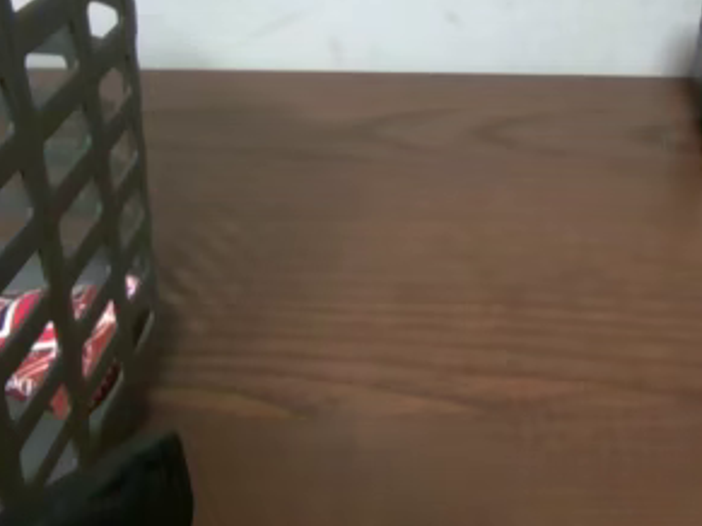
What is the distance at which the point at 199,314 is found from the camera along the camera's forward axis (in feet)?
1.26

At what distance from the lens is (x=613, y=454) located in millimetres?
297

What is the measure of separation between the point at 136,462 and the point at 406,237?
13.23 inches

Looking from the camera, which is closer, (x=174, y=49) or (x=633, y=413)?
(x=633, y=413)

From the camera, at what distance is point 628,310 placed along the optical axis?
0.36 meters

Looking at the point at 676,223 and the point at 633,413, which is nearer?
the point at 633,413

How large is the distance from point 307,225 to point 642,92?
0.939 feet

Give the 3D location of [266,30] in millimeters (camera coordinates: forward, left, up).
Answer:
(608, 62, 177)

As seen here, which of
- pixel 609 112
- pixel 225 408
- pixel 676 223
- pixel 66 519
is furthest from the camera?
pixel 609 112

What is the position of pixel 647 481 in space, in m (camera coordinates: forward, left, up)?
(0.285, -0.111, -0.083)

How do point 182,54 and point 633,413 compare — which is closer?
point 633,413

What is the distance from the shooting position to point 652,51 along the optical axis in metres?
0.57

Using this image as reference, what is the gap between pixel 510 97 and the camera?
0.56m

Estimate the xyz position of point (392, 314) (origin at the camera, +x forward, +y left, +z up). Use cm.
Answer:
(37.3, -2.1, -2.4)

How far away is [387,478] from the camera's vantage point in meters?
0.30

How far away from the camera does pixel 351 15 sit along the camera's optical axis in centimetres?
59.0

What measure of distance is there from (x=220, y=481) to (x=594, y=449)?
0.14m

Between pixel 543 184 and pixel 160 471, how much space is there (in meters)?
0.39

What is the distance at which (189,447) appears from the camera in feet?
1.05

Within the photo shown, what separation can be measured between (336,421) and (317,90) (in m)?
0.32

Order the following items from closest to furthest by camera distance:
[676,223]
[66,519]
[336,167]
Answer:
[66,519] → [676,223] → [336,167]

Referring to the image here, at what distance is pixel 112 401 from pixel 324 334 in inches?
3.65

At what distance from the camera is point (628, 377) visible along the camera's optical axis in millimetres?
328
